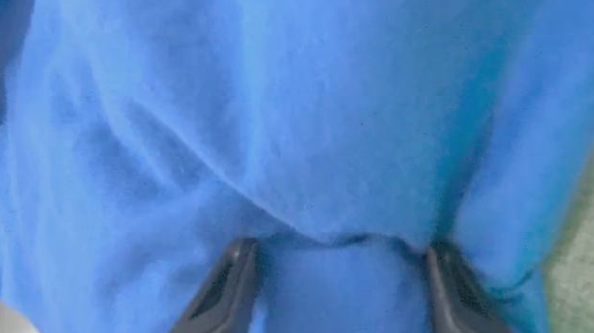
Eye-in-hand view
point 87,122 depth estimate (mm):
142
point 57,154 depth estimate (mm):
146
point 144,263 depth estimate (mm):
128
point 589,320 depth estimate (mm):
76
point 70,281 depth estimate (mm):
143
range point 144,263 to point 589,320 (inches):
4.2
